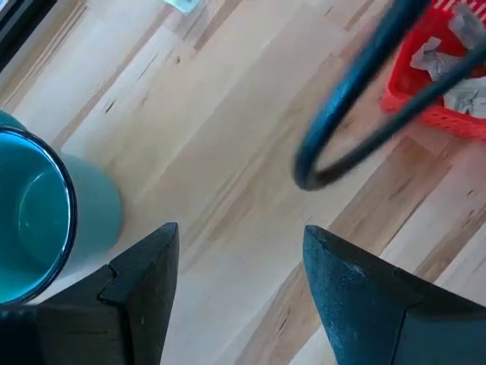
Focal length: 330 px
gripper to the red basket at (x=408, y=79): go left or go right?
Right.
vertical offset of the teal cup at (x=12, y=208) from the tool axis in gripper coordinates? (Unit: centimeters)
Down: 5.5 cm.
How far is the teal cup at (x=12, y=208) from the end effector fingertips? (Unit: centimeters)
About 24.2 cm.
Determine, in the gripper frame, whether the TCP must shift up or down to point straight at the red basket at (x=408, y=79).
Up.
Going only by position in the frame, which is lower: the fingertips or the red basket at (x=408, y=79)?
The fingertips.
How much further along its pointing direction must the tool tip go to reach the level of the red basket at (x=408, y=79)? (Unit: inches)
About 7.2 in.
